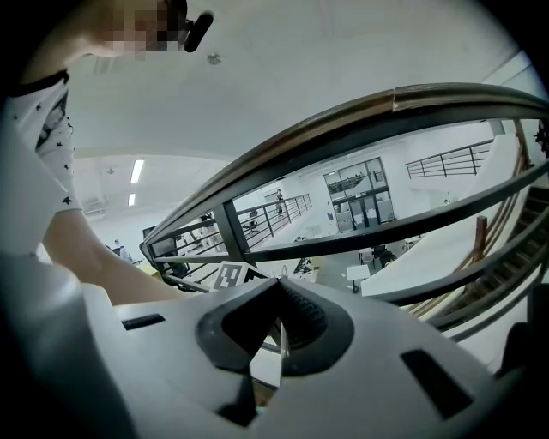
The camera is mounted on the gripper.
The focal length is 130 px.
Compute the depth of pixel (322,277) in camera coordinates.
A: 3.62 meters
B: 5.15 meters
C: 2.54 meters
B
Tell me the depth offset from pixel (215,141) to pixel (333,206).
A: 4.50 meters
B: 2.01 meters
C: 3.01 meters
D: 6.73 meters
A
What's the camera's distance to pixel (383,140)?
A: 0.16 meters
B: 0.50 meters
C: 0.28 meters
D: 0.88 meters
A
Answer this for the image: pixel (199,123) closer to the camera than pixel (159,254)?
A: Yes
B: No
B
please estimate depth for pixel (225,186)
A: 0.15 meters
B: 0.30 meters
B
